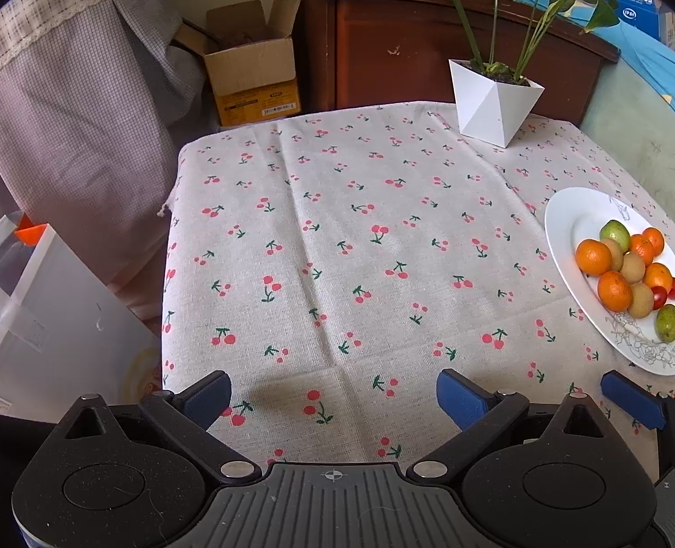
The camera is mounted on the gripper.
How far back from the lens is the point at column 349, row 426?
(1) 4.3 cm
(2) 8.1 cm
(3) 15.1 cm
(4) 28.3 cm
=> (3) 15.1 cm
How far back from the lens is the point at column 71, row 140?
(1) 83.6 cm
(2) 48.5 cm
(3) 16.3 cm
(4) 28.1 cm
=> (4) 28.1 cm
How far back from the lens is the point at column 98, row 120?
(1) 29.2 cm
(2) 19.4 cm
=> (1) 29.2 cm
